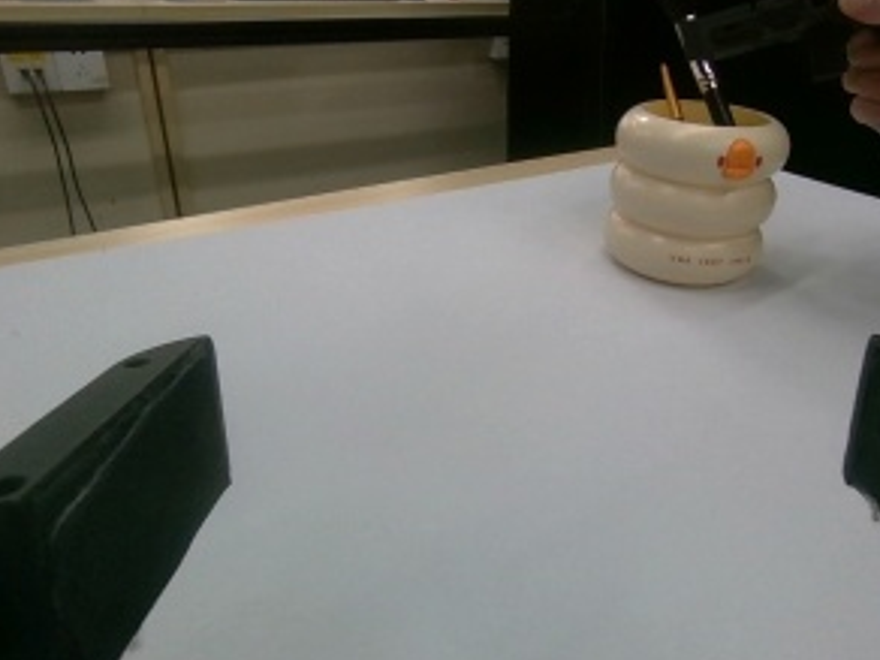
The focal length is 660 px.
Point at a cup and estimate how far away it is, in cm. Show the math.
Pixel: (691, 182)
Edges: (612, 181), (773, 204)
Span in the image = √((773 - 612)² + (204 - 181)²) = 163 px
Actual span ≈ 9.6 cm
Distance = focal length · actual span / span in the image = 660 · 9.6 / 163 = 38.9 cm
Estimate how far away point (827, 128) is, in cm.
118.9
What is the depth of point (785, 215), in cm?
53.7
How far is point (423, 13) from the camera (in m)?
1.289
